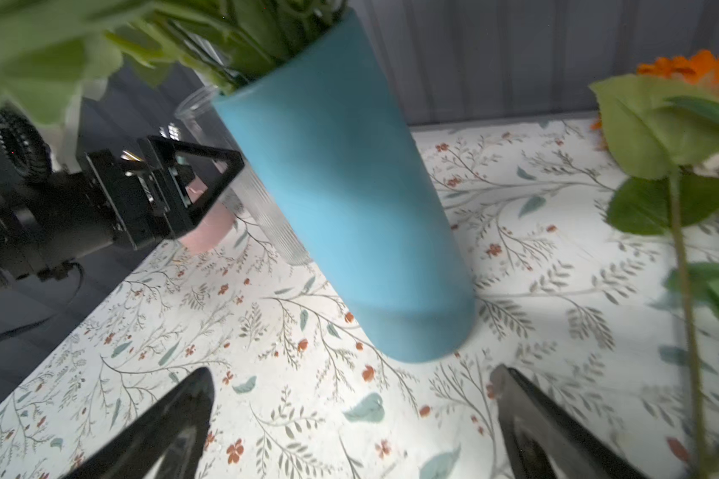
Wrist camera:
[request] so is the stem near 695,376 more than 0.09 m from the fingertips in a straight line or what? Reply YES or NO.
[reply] YES
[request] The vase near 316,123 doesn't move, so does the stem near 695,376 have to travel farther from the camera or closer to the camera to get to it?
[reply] closer
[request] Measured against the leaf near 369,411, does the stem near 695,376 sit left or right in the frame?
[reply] right
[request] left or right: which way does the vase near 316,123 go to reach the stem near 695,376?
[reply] right
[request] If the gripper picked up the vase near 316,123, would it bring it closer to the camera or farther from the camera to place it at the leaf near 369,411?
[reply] farther
